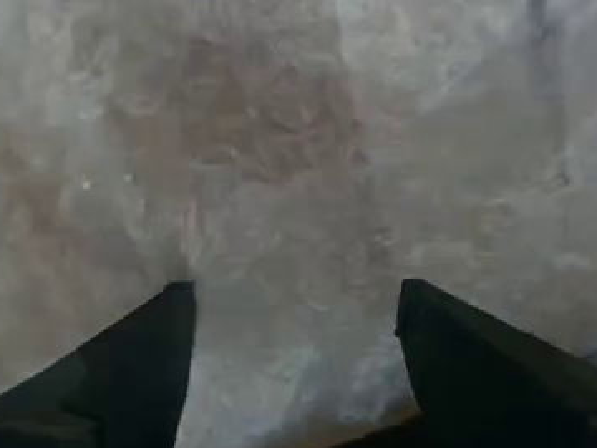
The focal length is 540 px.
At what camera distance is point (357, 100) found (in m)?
0.101

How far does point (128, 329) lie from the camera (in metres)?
0.079

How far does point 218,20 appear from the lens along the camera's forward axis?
0.092m

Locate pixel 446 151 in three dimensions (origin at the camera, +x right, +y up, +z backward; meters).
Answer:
(0.028, 0.014, -0.105)

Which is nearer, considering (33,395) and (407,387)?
(33,395)

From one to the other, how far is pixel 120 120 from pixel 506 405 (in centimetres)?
7.7

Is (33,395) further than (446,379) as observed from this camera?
No

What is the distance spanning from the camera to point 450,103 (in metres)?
0.100

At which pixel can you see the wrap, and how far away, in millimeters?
(209, 123), 98 millimeters

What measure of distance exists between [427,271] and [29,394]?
0.079 metres

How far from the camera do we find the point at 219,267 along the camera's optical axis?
106 millimetres

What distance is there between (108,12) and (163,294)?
0.166ft

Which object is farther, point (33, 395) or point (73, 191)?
point (73, 191)

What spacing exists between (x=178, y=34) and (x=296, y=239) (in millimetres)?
44

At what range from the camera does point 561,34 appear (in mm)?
100

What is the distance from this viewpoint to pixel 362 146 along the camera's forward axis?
103 millimetres

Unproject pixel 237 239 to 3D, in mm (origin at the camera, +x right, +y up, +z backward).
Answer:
(-12, -3, -103)

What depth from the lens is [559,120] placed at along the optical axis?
4.26 inches
